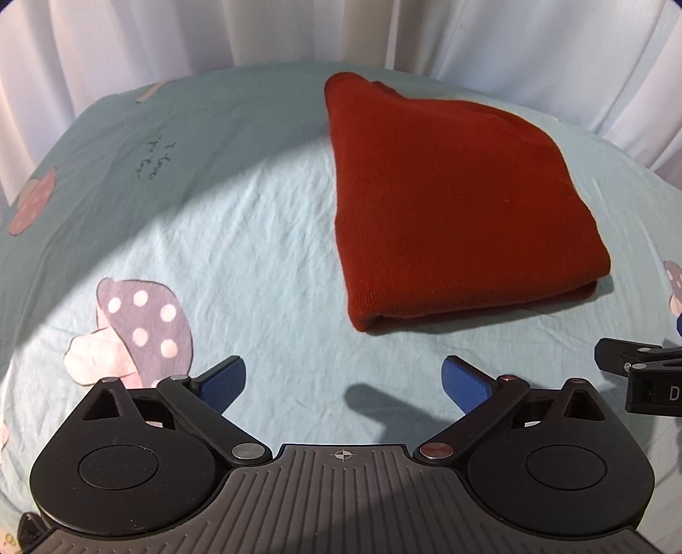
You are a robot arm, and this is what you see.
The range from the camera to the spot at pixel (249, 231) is 9.7 inches.
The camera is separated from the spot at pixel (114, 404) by 2.9 inches.
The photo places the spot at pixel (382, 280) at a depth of 7.2 inches.
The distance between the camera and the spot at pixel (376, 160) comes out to 8.4 inches.
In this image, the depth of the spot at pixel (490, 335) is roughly 8.0 inches.
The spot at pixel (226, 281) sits 8.9 inches from the camera.
